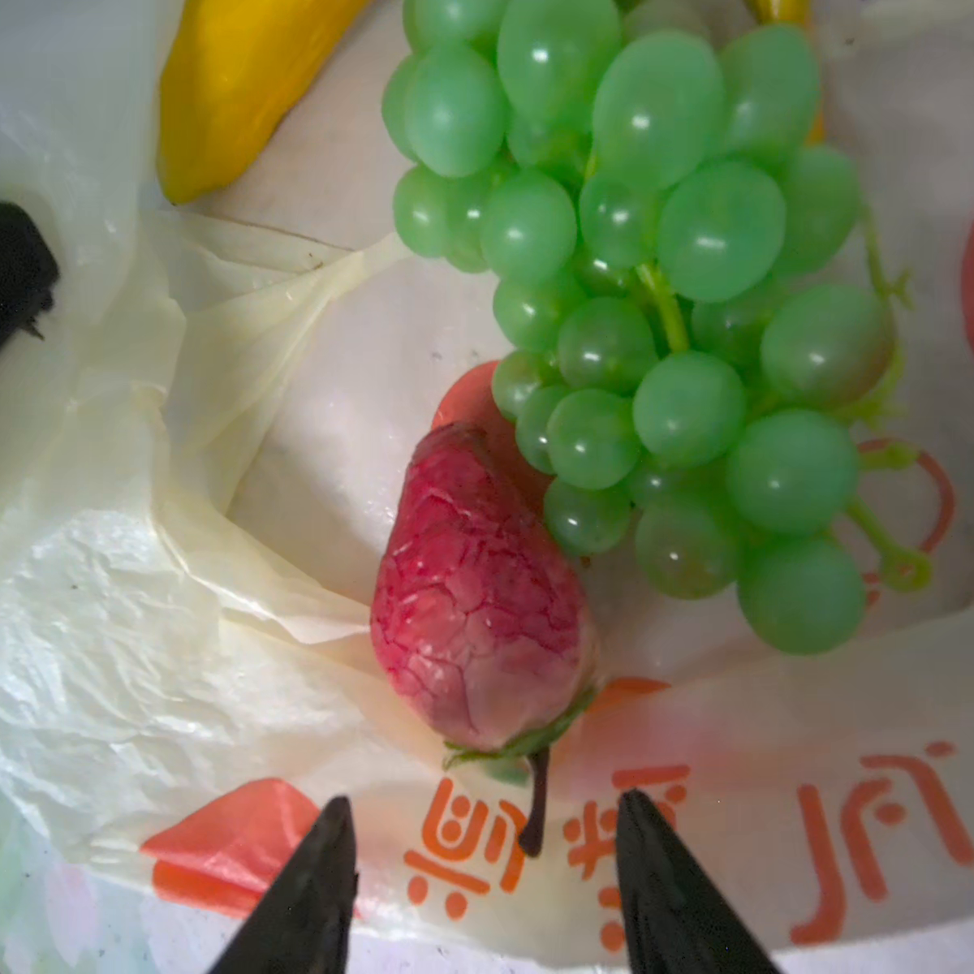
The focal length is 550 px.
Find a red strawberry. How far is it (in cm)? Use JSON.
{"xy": [476, 590], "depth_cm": 10.9}
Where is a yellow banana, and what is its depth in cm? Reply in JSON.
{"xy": [228, 92], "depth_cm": 15.1}
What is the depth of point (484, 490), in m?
0.12
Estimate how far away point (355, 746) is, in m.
0.13
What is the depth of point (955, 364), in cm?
11.6
